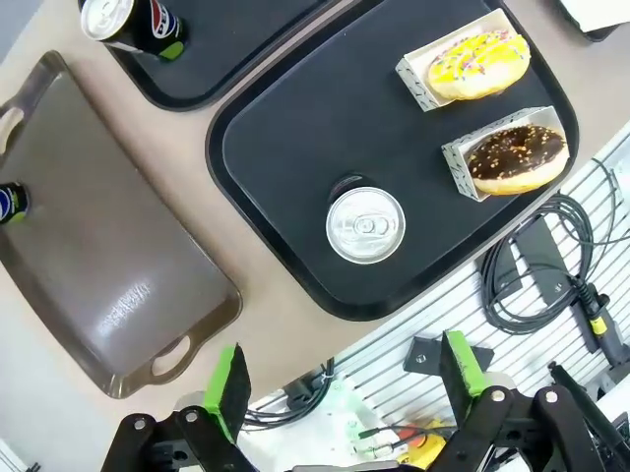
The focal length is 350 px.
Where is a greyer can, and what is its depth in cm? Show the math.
Pixel: (366, 216)
Edge pixels: (347, 260), (382, 190)
Size in the image = √((382 − 347)² + (260 − 190)²) = 78 px
Physical size ≈ 5.2 cm
Distance from the camera = focal length × physical size ÷ size in the image = 350 × 5.2 ÷ 78 = 23.3 cm
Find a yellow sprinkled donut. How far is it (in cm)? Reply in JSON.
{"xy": [484, 63], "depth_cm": 21.5}
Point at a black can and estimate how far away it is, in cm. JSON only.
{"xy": [16, 191], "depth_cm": 32.5}
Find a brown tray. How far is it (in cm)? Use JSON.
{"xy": [103, 263], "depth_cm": 37.4}
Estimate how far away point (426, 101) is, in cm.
28.3
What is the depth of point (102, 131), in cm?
32.5
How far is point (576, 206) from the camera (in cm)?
47.7
